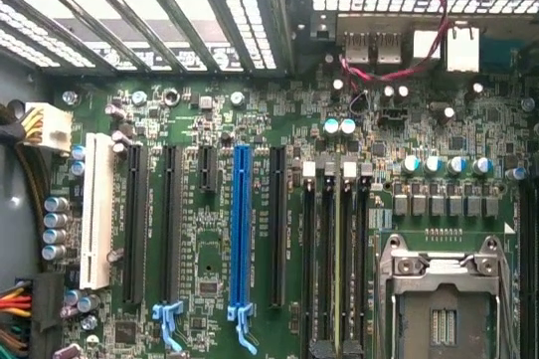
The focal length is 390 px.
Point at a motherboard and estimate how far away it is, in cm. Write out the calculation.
Position in the image: (264, 229)
Endpoints: (52, 260), (519, 232)
Size in the image = √((519 - 52)² + (260 - 232)²) = 468 px
Physical size ≈ 27.4 cm
Depth = focal length · physical size / size in the image = 390 · 27.4 / 468 = 22.8 cm
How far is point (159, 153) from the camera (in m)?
0.23
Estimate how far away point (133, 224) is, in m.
0.22
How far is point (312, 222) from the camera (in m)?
0.23
